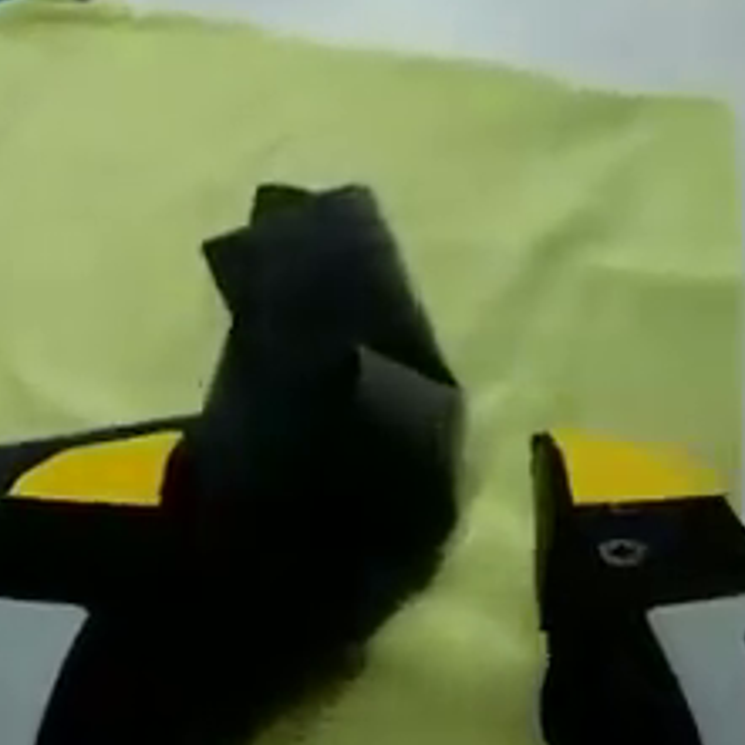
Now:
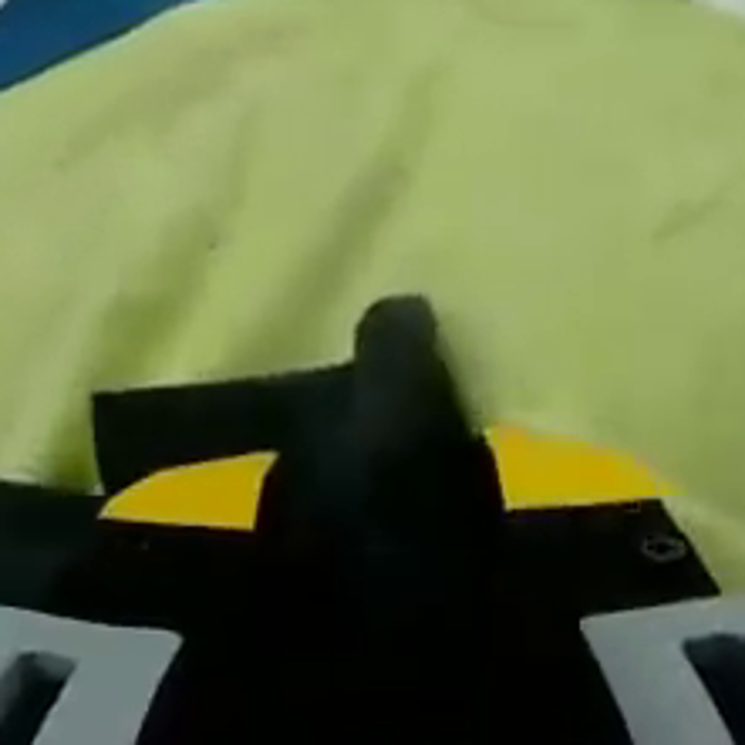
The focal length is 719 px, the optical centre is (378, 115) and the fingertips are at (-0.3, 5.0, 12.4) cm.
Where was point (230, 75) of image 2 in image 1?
out of view
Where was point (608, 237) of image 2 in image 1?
[123, 229]
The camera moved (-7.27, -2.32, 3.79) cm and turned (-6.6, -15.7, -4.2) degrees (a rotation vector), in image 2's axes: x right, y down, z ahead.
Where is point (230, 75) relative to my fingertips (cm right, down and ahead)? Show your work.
In image 1: out of view, so can't triangulate
Estimated depth ~ 21.1 cm
Right of the camera = (x - centre x) * depth / focal length = (230 - 378) * 21.1 / 719 = -4.3 cm
Down from the camera = (y - centre y) * depth / focal length = (75 - 115) * 21.1 / 719 = -1.2 cm
From the fingertips = (right, down, depth) - fingertips = (-4.3, -1.2, 21.1) - (-0.3, 5.0, 12.4) = (-4.0, -6.2, 8.7) cm
Between the fingers? no
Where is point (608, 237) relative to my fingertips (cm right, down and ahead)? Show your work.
In image 1: (123, 229)
Lens distortion: too large to triangulate
Estimated depth ~ 16.2 cm
Right of the camera ~ 5.4 cm
Down from the camera ~ 2.9 cm
From the fingertips = (right, down, depth) - fingertips = (5.4, 2.9, 16.2) - (-0.3, 5.0, 12.4) = (5.7, -2.1, 3.8) cm
Between the fingers? no
